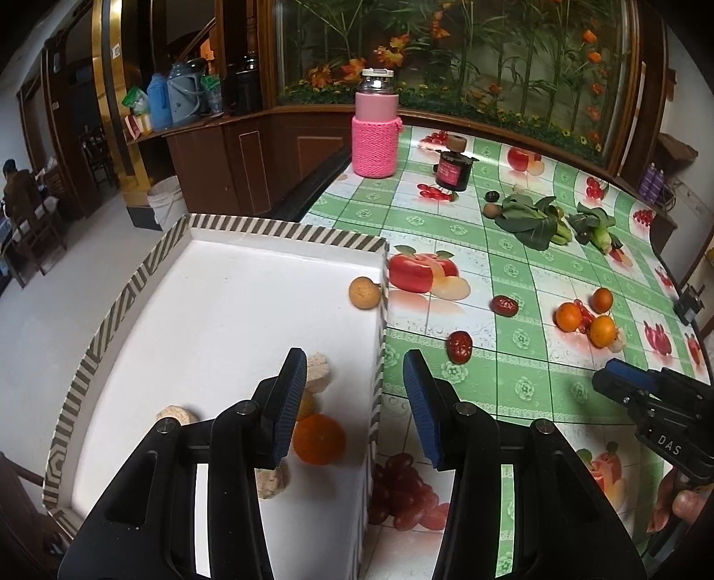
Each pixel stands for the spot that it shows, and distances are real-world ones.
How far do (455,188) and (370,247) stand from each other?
254mm

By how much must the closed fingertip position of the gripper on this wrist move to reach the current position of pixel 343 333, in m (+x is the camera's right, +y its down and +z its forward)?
(-0.008, -0.001, 0.092)

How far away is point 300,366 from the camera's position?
0.108 meters

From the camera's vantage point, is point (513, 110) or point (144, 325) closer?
point (144, 325)

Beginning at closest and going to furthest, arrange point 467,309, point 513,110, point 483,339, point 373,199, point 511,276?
point 483,339 → point 467,309 → point 511,276 → point 373,199 → point 513,110

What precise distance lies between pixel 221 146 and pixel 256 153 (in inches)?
7.63

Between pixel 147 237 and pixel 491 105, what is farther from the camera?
pixel 147 237

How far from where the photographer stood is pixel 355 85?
0.986 m

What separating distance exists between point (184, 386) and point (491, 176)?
595 millimetres

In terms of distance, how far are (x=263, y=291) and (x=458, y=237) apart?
0.240 meters

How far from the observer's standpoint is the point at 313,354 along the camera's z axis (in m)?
0.206

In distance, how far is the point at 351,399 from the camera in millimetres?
185

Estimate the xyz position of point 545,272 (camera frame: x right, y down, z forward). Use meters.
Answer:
(0.242, -0.024, 0.288)

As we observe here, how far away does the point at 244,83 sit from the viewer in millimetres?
945

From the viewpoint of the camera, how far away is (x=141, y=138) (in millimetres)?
1087

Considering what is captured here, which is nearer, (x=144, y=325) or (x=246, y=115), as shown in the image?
(x=144, y=325)

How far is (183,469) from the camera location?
57mm

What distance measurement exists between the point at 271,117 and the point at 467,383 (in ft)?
4.588

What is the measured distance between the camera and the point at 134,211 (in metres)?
1.567

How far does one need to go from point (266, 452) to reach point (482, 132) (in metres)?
1.293

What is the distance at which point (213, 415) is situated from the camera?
6.44 inches

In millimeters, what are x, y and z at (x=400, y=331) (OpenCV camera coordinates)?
(39, 34, 232)

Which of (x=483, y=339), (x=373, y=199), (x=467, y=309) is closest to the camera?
(x=483, y=339)

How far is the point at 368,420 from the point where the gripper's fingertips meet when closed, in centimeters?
7.1

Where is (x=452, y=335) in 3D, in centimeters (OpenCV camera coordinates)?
(8.1, 3.6, 21.4)

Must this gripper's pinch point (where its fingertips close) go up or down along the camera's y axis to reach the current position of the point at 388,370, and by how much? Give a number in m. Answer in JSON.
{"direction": "down", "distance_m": 0.026}

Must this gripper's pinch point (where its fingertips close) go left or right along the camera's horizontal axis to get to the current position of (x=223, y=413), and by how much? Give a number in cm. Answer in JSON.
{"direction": "left", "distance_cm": 4.0}
